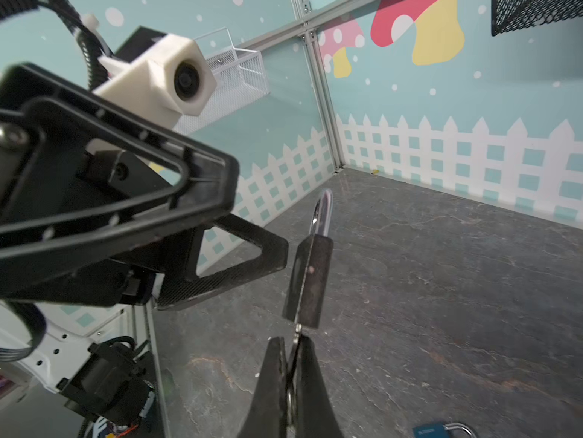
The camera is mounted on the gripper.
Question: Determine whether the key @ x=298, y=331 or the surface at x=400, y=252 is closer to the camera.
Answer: the key @ x=298, y=331

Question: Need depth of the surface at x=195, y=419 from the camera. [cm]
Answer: approximately 41.2 centimetres

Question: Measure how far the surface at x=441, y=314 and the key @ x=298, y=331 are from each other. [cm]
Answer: approximately 40.9 centimetres

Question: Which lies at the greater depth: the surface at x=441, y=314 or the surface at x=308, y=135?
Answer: the surface at x=308, y=135

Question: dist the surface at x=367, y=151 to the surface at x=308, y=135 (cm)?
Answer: approximately 20.0 centimetres

